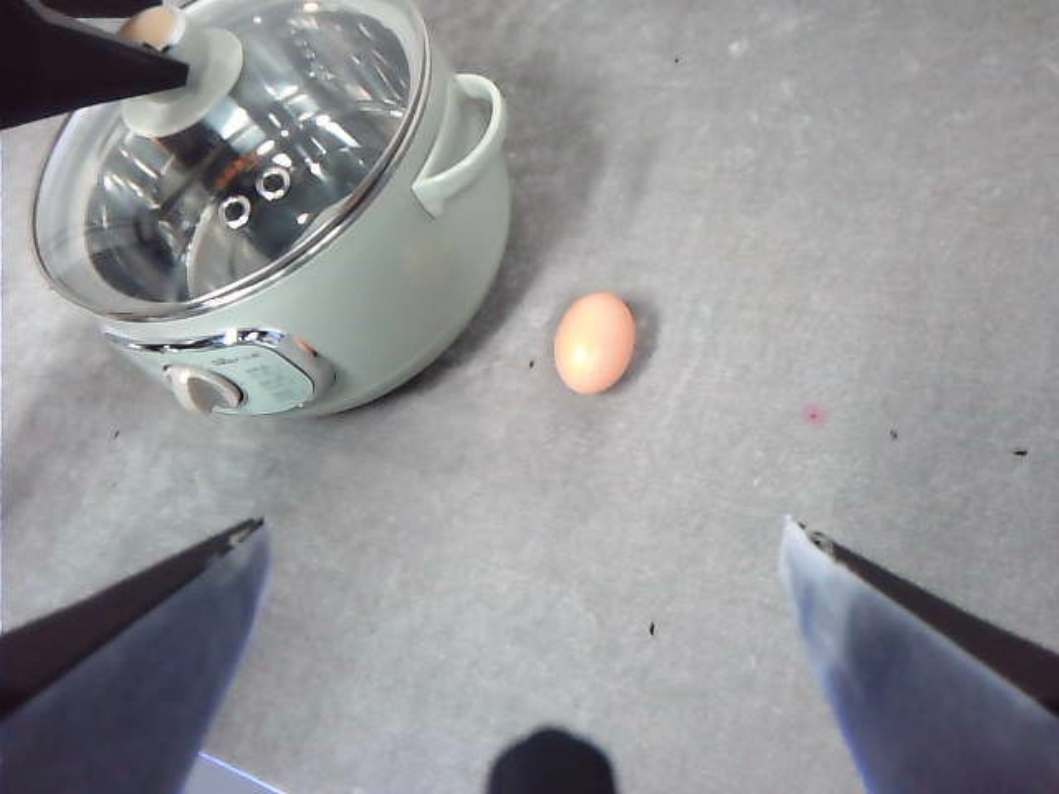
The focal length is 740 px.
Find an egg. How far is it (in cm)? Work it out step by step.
Location: (594, 343)
Endpoints: (594, 293), (594, 394)
Span in the image = 394 − 293 = 101 px
Actual span ≈ 5.5 cm
Depth = focal length × actual span ÷ span in the image = 740 × 5.5 ÷ 101 = 40.3 cm
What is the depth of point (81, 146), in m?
0.427
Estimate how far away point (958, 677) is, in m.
0.085
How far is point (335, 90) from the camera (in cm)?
45.3
